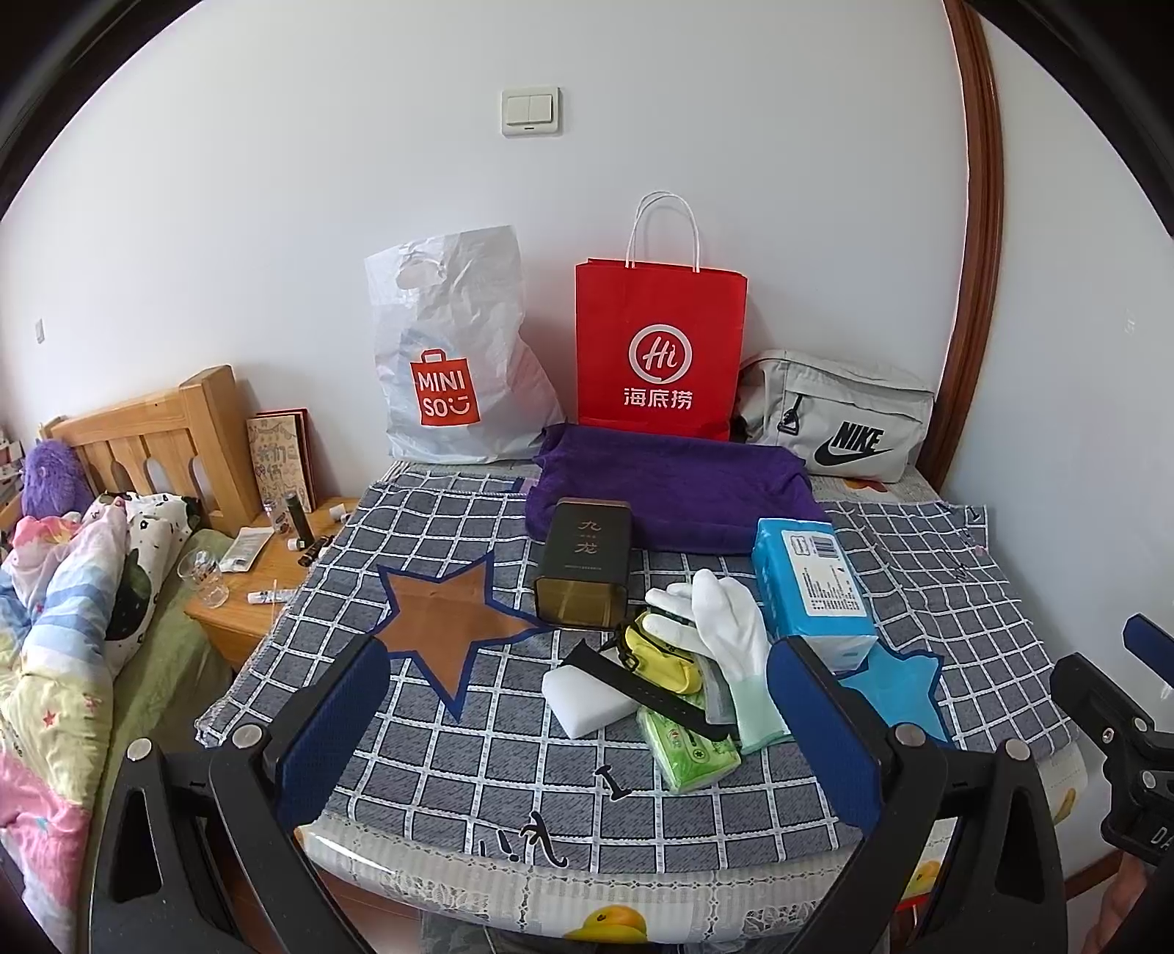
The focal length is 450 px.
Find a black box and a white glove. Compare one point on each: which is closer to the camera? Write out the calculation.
Black box: pixel (580, 588), depth ~ 36.9 cm
White glove: pixel (727, 630), depth ~ 31.6 cm
Depths: 31.6 < 36.9
Answer: white glove
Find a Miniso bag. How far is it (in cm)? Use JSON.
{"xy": [470, 395], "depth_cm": 53.2}
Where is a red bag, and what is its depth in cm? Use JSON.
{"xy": [658, 332], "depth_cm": 55.4}
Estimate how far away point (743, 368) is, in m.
0.64
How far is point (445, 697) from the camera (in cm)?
33.2
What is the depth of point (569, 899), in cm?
20.9
